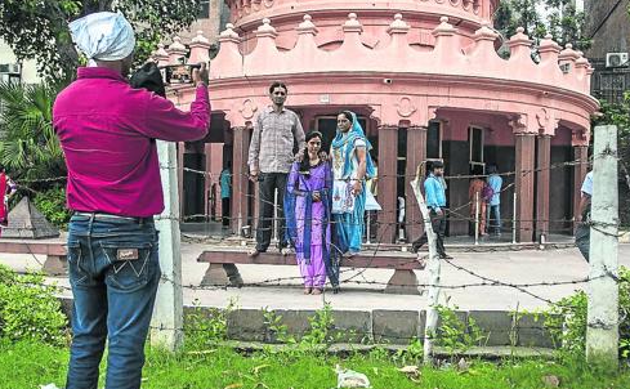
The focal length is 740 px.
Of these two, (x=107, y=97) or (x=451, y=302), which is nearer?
(x=107, y=97)

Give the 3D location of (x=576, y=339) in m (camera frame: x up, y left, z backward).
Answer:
(-0.97, -1.74, -4.95)

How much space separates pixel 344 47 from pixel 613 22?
18.5 m

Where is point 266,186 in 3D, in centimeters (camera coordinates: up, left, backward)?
(9, 55, -830)

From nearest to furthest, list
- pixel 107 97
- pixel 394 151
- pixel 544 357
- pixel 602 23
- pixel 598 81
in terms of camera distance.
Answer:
pixel 107 97 < pixel 544 357 < pixel 394 151 < pixel 598 81 < pixel 602 23

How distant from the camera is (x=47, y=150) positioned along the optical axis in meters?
16.8

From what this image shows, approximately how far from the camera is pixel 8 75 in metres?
29.6

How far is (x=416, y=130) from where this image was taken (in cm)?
1373

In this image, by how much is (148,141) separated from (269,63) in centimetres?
1068

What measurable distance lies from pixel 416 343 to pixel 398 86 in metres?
8.97

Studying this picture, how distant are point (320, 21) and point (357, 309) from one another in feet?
35.5

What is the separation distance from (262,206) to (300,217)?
2.09 ft

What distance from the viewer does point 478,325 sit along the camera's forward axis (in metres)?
5.45

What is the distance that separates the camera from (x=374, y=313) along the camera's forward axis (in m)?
5.47

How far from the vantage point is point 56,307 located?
5.73m

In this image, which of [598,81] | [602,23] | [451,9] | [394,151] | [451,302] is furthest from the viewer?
[602,23]

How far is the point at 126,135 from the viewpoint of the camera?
3405 mm

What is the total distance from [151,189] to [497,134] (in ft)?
51.3

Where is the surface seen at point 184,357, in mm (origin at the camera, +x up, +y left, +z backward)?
(-1130, 902, -5065)

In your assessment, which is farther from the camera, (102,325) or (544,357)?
(544,357)

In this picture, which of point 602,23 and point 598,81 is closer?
point 598,81

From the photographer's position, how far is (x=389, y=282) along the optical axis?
7.58 metres

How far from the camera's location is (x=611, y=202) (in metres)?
4.77
